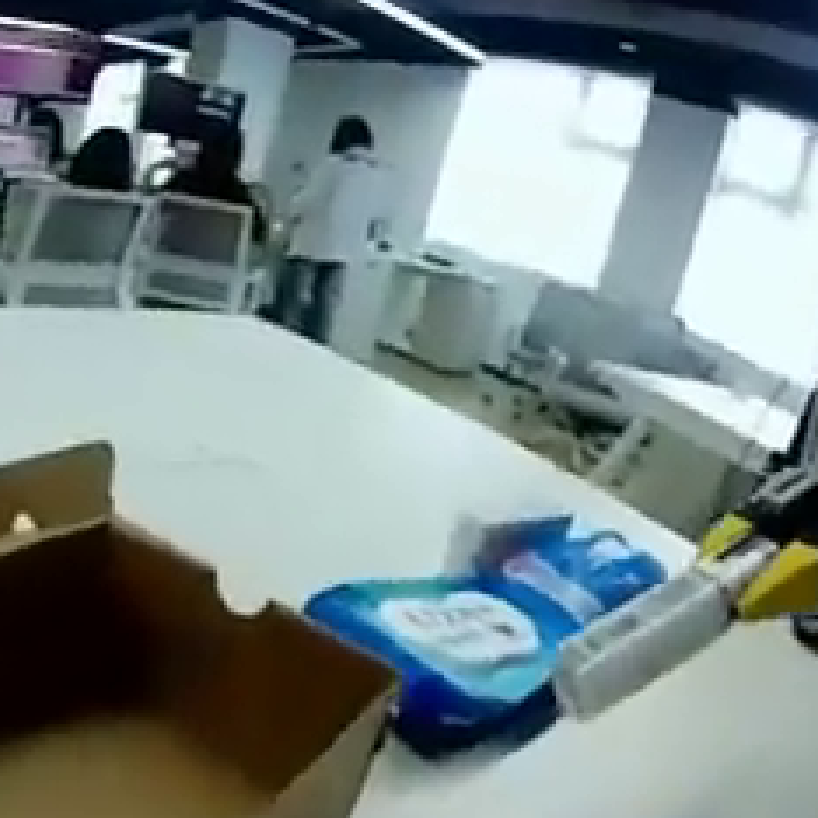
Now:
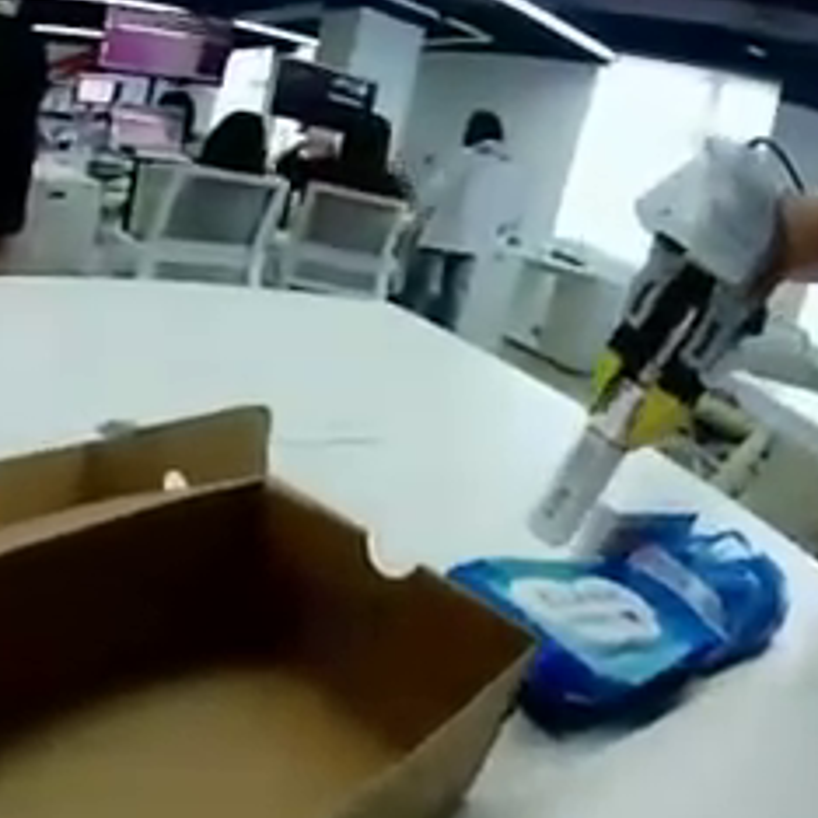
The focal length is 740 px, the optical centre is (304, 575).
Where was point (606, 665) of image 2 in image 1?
[481, 686]
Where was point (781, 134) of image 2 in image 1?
[652, 128]
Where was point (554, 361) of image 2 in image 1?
[428, 364]
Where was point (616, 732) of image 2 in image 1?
[498, 749]
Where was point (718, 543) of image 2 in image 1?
[595, 546]
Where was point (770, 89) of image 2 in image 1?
[642, 83]
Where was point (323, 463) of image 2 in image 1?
[191, 487]
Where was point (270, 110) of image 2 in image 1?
[139, 125]
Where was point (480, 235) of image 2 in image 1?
[350, 242]
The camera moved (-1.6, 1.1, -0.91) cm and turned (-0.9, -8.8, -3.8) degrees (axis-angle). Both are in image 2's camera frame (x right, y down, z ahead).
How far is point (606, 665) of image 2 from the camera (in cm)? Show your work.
Same point in image 1: (481, 686)
Lens distortion: too large to triangulate
Estimated depth ≈ 37.2 cm
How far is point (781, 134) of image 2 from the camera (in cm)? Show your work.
Same point in image 1: (652, 128)
Lens distortion: too large to triangulate
Estimated depth ≈ 363.0 cm
